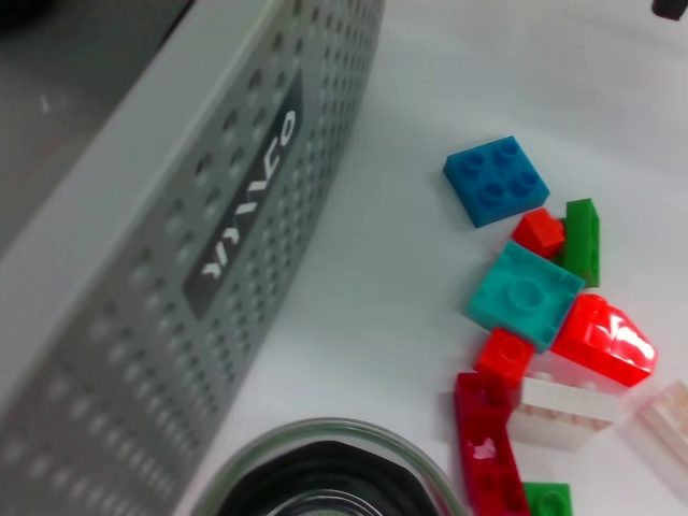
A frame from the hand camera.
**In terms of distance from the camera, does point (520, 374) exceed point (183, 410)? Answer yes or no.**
yes

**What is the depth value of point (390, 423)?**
~22 centimeters

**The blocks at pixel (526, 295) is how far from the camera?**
~24 centimeters

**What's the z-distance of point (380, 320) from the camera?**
~24 centimeters

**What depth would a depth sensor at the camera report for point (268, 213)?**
~16 centimeters

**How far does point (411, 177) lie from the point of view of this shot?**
~27 centimeters

